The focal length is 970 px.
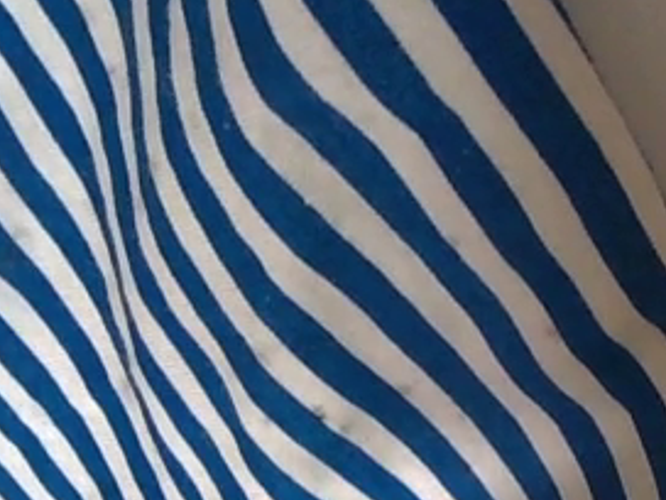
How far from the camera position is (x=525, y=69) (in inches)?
3.84

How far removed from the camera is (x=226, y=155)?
0.115 meters

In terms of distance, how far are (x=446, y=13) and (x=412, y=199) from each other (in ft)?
0.066

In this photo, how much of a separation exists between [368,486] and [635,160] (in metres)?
0.054

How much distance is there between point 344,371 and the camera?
4.67 inches

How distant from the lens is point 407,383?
116 millimetres

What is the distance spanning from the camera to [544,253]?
103 millimetres

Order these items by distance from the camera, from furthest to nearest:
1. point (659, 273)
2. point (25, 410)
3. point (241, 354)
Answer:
point (25, 410)
point (241, 354)
point (659, 273)

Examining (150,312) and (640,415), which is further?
(150,312)

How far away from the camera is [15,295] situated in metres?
0.139

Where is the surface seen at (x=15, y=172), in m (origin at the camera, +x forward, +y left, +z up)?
(0.133, 0.039, 0.009)

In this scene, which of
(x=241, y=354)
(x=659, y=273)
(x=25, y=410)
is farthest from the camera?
(x=25, y=410)

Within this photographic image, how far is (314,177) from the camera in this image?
0.364ft

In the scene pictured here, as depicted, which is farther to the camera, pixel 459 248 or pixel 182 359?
pixel 182 359

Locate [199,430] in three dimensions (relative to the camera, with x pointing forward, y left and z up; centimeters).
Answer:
(13.1, 1.7, -2.4)

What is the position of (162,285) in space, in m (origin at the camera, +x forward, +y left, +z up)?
(0.125, 0.021, -0.005)

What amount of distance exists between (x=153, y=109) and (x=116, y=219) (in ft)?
0.053

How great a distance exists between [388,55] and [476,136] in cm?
1.2

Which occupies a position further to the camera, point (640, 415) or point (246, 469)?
point (246, 469)

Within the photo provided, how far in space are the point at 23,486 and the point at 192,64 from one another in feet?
0.245

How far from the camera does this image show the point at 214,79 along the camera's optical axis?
0.369 ft

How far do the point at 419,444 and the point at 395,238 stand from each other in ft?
0.087

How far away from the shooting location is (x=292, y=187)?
112 mm
